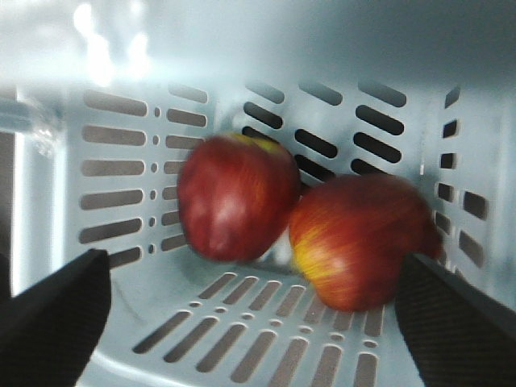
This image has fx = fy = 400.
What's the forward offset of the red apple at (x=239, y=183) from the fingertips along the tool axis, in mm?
About 104 millimetres
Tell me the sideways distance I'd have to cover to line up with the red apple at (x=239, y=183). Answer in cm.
Left 1.2 centimetres
